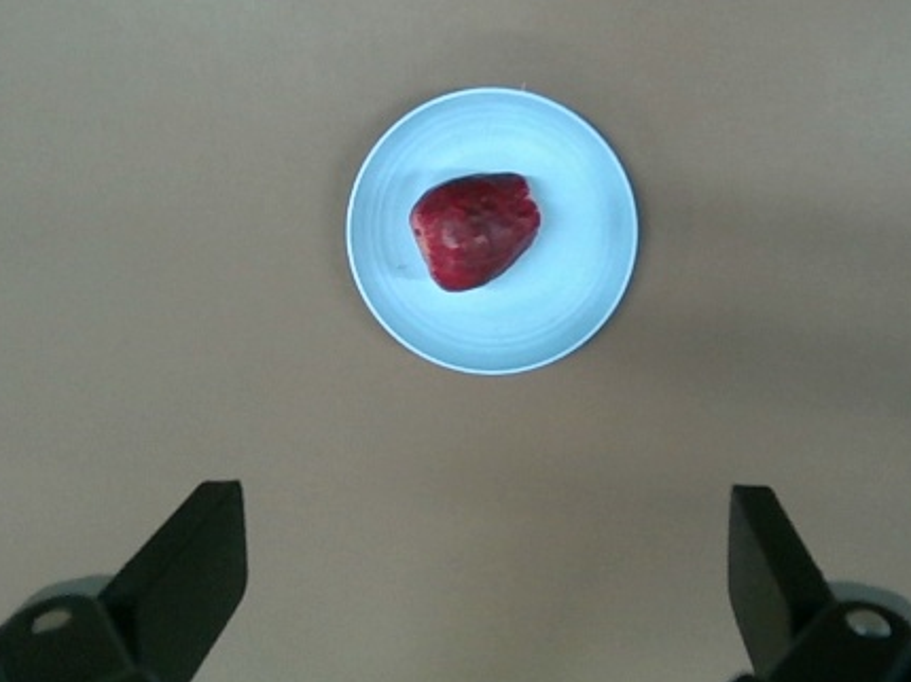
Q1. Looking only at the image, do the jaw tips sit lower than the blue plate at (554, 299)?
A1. yes

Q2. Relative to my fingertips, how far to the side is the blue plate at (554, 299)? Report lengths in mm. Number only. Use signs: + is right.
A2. 21

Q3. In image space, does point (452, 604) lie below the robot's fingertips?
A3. yes

